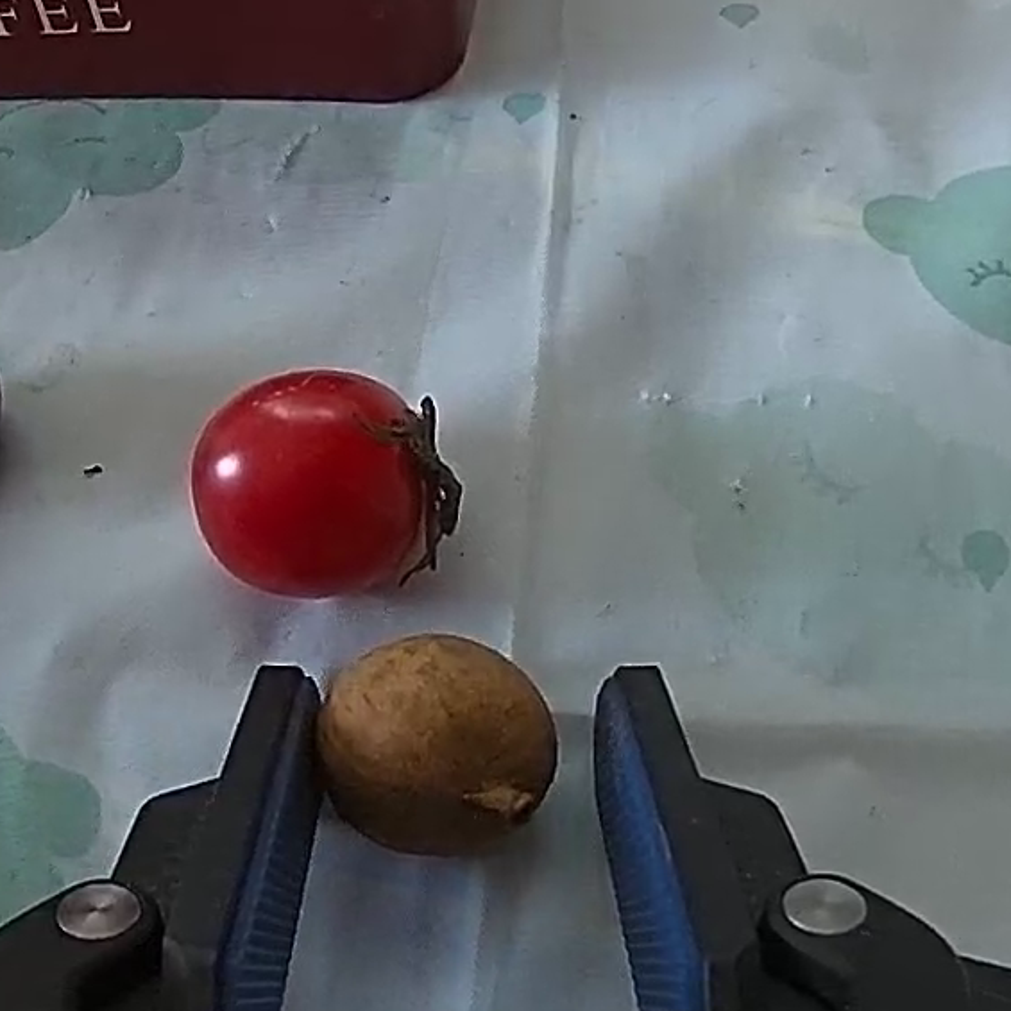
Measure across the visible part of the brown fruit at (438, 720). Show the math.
Actual size: about 2.4 cm
Endpoints: (438, 634), (438, 856)
Apparent size = 856 - 634 = 222 px
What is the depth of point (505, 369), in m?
0.157
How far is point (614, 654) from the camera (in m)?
0.133
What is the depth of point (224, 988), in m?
0.071
